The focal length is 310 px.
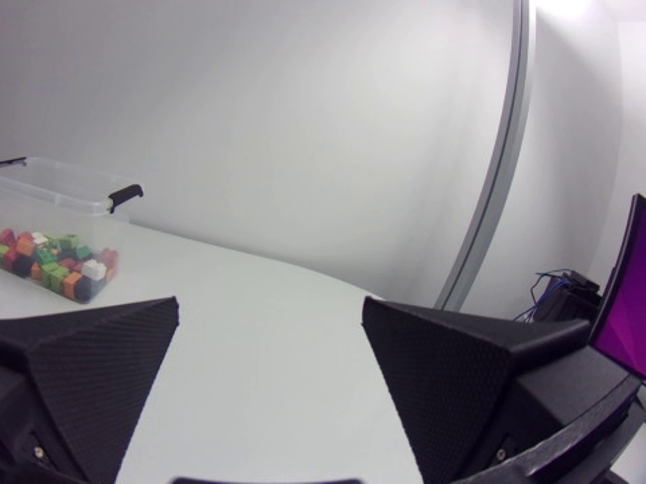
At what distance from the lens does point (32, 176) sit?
1.272 feet

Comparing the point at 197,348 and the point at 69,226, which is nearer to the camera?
the point at 69,226

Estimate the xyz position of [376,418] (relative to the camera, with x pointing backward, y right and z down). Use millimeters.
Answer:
(-382, 84, 251)

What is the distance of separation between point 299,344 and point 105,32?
90.4cm

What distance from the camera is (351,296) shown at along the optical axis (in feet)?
2.496

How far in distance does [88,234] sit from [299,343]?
375 mm

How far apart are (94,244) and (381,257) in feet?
2.471

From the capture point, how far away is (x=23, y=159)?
349mm

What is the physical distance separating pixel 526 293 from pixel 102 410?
4.684 feet

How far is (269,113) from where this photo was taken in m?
0.706

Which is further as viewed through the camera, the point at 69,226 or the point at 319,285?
the point at 319,285

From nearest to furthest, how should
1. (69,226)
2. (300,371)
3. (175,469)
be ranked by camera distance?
(175,469)
(69,226)
(300,371)

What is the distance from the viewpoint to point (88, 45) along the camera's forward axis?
20.21 inches

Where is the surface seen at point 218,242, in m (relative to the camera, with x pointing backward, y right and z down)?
(-0.792, -0.280, 0.003)

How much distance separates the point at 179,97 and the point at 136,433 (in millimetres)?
722

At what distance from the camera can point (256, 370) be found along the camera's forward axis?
404 millimetres

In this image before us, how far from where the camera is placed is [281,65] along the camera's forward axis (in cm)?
66.9

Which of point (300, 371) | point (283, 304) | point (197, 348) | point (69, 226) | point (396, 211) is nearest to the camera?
point (69, 226)

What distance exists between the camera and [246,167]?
2.431 ft

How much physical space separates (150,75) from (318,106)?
0.446m

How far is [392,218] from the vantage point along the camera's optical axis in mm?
874

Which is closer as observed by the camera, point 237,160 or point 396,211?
point 237,160

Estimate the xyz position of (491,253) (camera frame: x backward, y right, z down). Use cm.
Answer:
(-97.8, 60.8, 4.7)
